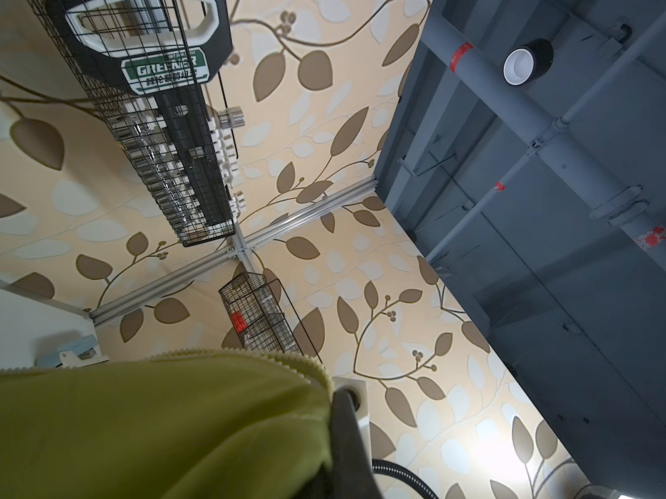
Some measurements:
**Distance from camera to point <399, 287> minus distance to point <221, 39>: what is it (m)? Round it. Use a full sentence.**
The distance from the camera to point <399, 287> minus the distance to point <221, 39> comes out to 0.64 metres.

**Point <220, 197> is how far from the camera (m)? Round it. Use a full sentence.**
Seen from the camera, point <220, 197> lies at a depth of 0.42 metres.

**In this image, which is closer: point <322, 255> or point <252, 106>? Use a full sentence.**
Between point <322, 255> and point <252, 106>, the one that comes first in depth is point <252, 106>.

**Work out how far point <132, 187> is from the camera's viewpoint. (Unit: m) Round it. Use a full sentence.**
The camera is separated from point <132, 187> by 0.53 metres.

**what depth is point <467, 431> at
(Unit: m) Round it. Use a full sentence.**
Along the camera's viewing axis, point <467, 431> is 0.75 metres out.

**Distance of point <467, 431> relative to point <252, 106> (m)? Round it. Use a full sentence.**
The segment joining point <252, 106> and point <467, 431> has a length of 0.91 metres.

